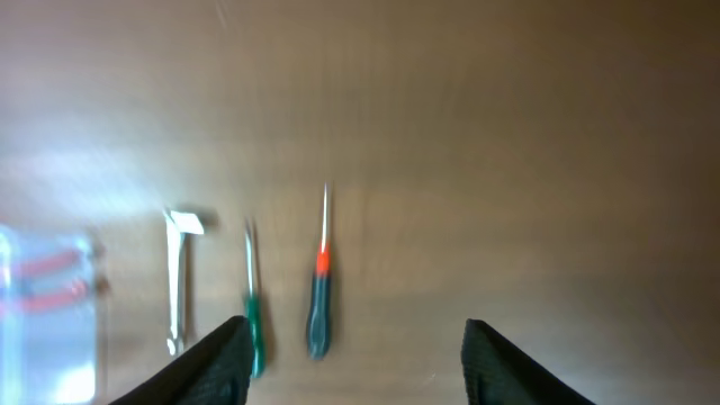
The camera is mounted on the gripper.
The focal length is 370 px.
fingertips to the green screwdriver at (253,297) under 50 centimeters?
Yes.
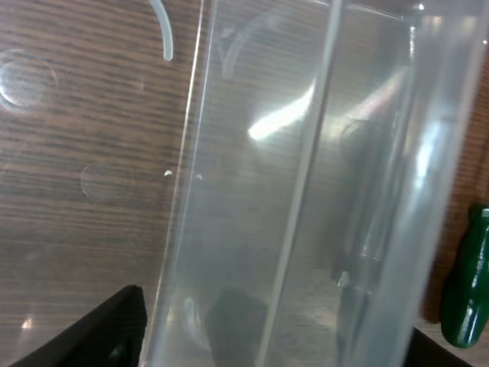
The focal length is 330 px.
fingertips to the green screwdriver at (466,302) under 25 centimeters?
Yes.
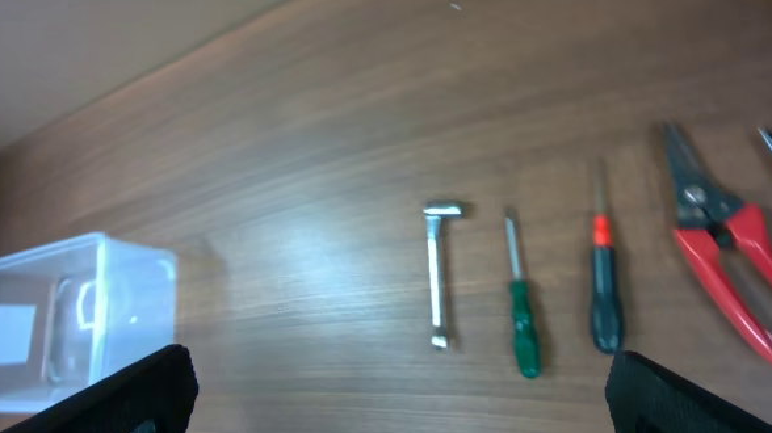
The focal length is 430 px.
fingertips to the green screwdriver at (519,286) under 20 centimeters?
No.
